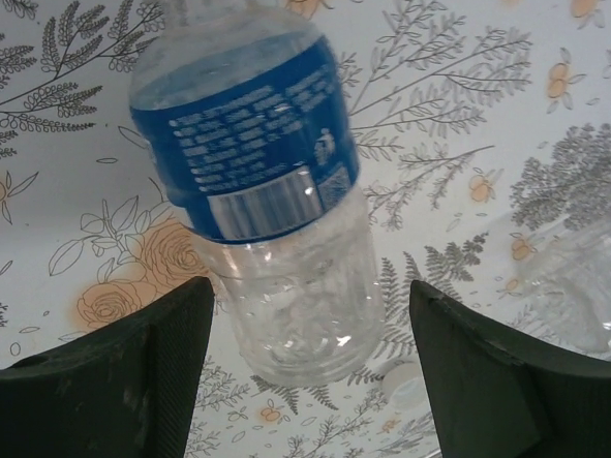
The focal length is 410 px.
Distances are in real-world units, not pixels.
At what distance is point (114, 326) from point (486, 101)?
183mm

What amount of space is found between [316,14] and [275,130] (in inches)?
2.97

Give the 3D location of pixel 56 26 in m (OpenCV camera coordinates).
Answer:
(-0.082, -0.066, 0.132)

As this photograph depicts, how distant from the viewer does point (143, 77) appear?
142mm

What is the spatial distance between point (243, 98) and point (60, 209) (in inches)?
4.04

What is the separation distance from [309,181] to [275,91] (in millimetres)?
27

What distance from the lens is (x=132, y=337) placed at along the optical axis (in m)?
0.090

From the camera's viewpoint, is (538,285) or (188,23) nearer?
(188,23)

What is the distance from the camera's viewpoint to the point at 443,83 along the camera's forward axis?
0.595 ft

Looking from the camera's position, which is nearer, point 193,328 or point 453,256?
point 193,328

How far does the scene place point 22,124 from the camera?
14.2cm

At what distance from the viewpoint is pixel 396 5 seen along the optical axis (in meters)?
0.161

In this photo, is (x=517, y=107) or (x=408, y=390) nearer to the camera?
(x=517, y=107)

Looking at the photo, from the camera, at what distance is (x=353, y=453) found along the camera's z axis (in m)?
0.291

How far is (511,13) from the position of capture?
176mm

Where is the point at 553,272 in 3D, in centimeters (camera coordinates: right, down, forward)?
(16.3, 2.9, 26.3)

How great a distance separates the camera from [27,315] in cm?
17.3

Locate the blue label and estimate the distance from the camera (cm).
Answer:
[258,183], 11.0 cm
